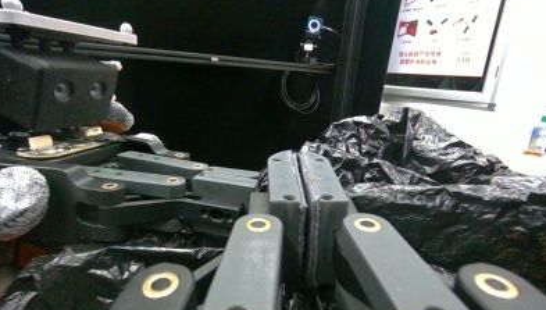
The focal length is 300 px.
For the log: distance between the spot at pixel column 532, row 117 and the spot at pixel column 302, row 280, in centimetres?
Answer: Around 153.5 cm, point to point.
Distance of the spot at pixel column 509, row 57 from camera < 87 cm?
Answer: No.
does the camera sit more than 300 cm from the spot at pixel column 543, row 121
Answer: No.
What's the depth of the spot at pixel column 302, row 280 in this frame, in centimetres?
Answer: The depth is 8.4 cm.
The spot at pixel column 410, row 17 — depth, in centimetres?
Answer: 151.3 cm.
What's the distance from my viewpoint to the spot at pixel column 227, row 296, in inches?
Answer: Estimated at 1.9 in.
